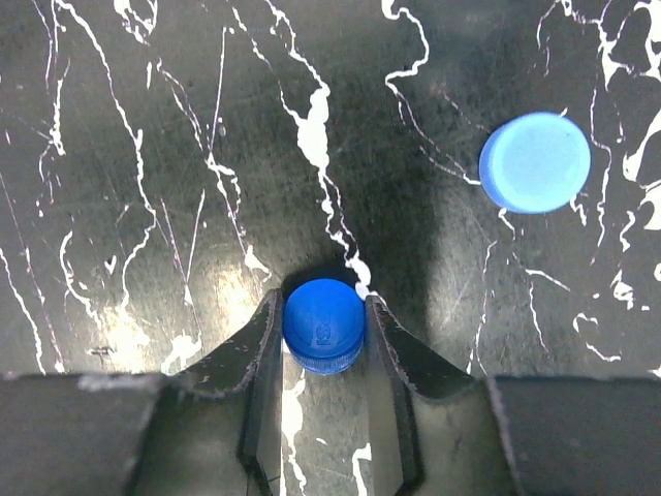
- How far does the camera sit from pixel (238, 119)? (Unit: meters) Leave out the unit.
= 0.148
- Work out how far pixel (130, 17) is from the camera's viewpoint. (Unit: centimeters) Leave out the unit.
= 14.7
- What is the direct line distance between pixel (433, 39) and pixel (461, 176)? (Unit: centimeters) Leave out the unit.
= 4.8
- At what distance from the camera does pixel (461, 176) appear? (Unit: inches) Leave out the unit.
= 5.7
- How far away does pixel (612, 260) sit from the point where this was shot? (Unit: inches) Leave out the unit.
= 5.6
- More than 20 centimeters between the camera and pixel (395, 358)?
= Nope.
